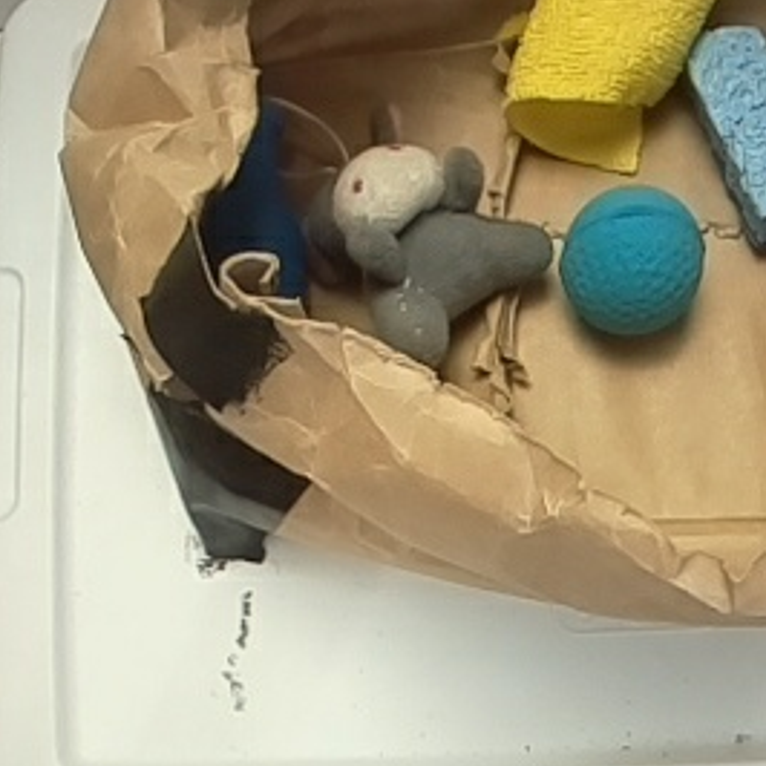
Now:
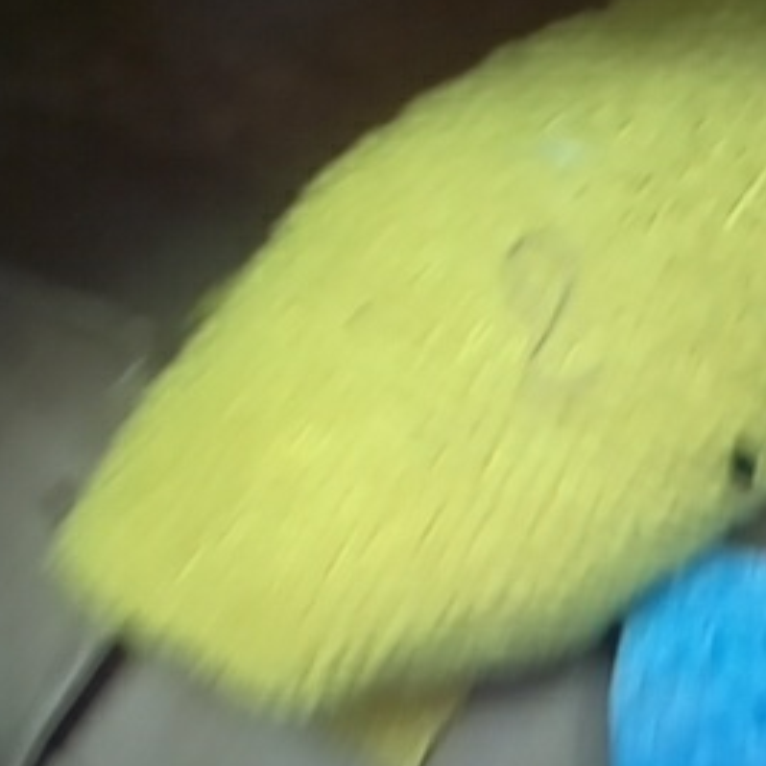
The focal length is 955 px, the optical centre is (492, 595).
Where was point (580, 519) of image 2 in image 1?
[668, 12]
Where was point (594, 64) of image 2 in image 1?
out of view
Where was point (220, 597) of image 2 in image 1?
[577, 73]
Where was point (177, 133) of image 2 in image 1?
out of view
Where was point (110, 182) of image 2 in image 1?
[433, 18]
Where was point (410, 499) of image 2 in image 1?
[620, 22]
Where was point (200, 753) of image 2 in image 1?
[559, 190]
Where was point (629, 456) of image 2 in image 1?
out of view
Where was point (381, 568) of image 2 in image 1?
[619, 46]
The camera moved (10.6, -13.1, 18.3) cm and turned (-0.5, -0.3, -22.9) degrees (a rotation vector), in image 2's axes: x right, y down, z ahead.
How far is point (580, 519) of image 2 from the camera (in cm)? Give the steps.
In image 1: (668, 12)
Lens distortion: too large to triangulate
Depth ≈ 8.2 cm
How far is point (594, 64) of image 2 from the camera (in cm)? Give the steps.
In image 1: out of view, so can't triangulate
Depth ≈ 7.4 cm
